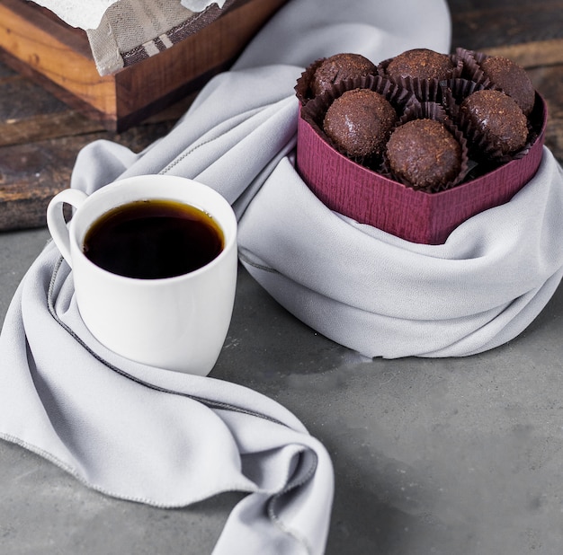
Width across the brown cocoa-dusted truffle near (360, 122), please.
About 1.5 in across.
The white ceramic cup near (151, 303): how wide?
The white ceramic cup near (151, 303): about 3.7 in.
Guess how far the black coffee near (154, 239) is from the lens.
The black coffee near (154, 239) sits about 27.0 in away.
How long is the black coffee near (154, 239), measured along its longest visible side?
2.8 in.
